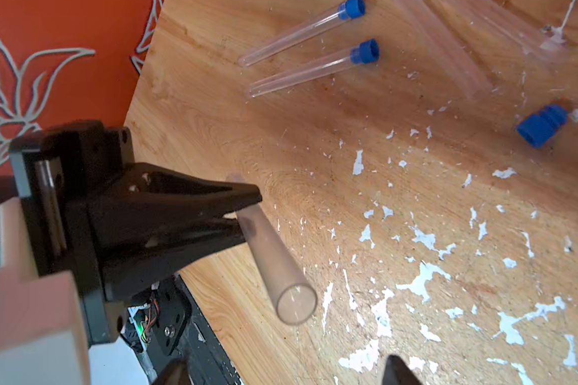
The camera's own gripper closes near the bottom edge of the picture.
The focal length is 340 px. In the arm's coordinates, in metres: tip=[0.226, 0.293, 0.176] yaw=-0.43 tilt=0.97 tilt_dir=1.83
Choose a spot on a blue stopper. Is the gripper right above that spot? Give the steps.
Blue stopper: at (543, 124)
Spot straight below the gripper: (463, 317)
Error right in the picture ≈ 0.055 m
Error up in the picture ≈ 0.101 m
Picture right, in the arm's axes = (cos(yaw), sin(yaw)) = (cos(-0.43), sin(-0.43)) = (0.909, -0.417)
Picture up, in the arm's axes = (-sin(yaw), cos(yaw)) = (0.417, 0.909)
Move = error right * picture right + error up * picture up = 0.055 * (0.909, -0.417) + 0.101 * (0.417, 0.909) = (0.092, 0.069) m
Target = tip + move = (0.226, 0.293) + (0.092, 0.069) = (0.318, 0.362) m
Length of the move = sqrt(0.092^2 + 0.069^2) = 0.115 m
Lined up (within 0.02 m)? 0.115 >= 0.02, so no
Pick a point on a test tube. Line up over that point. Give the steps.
Test tube: at (352, 8)
Spot straight below the gripper: (463, 317)
Error right in the picture ≈ -0.059 m
Error up in the picture ≈ 0.226 m
Picture right, in the arm's axes = (cos(yaw), sin(yaw)) = (cos(-0.43), sin(-0.43)) = (0.909, -0.417)
Picture up, in the arm's axes = (-sin(yaw), cos(yaw)) = (0.417, 0.909)
Move = error right * picture right + error up * picture up = -0.059 * (0.909, -0.417) + 0.226 * (0.417, 0.909) = (0.041, 0.230) m
Target = tip + move = (0.226, 0.293) + (0.041, 0.230) = (0.267, 0.523) m
Length of the move = sqrt(0.041^2 + 0.230^2) = 0.234 m
Lined up before moving (within 0.02 m)? 0.234 >= 0.02, so no
